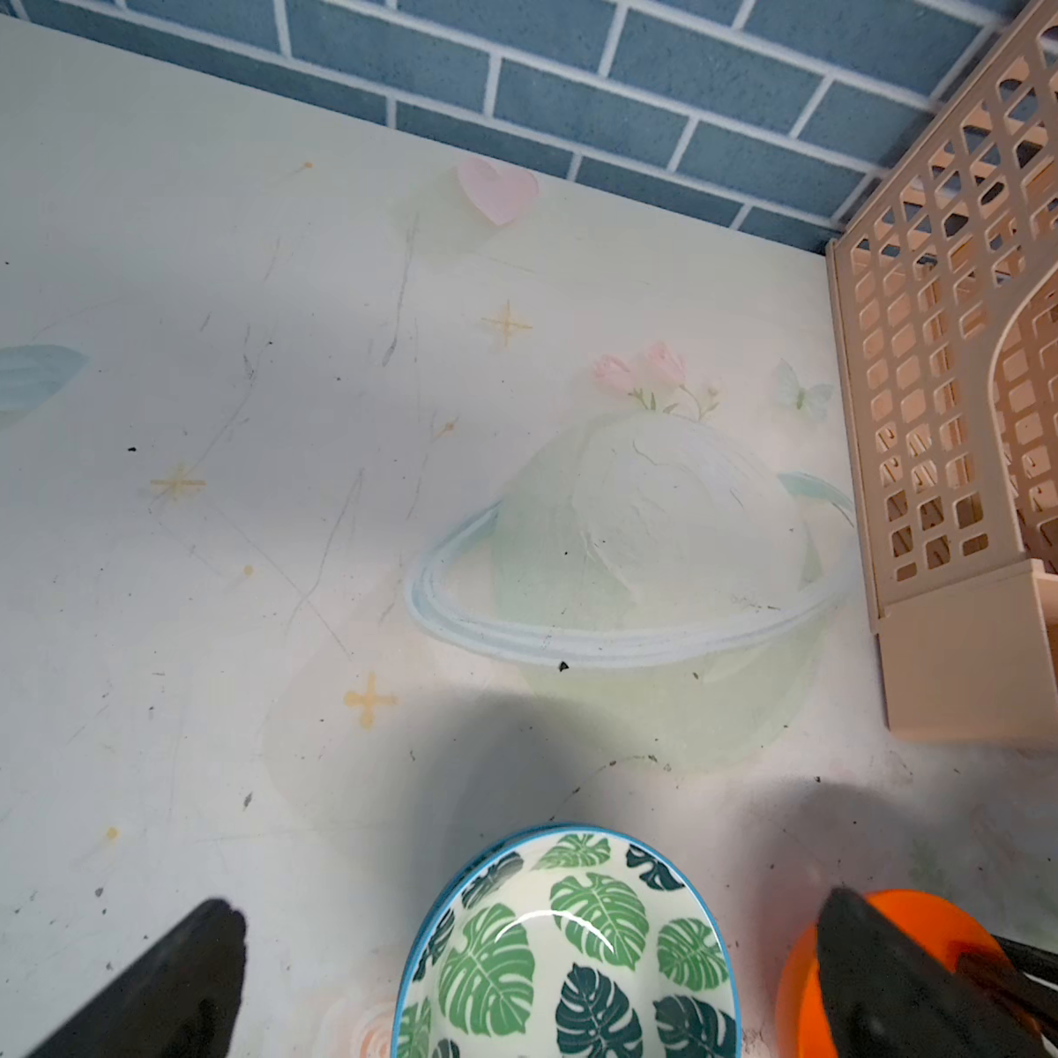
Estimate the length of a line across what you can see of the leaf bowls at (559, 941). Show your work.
Actual size ≈ 11.3 cm
Opposite edges: (413, 941), (724, 941)
Size in pixels = 724 − 413 = 311 px
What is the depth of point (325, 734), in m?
0.269
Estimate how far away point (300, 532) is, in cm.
29.1
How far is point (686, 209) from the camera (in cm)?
41.1
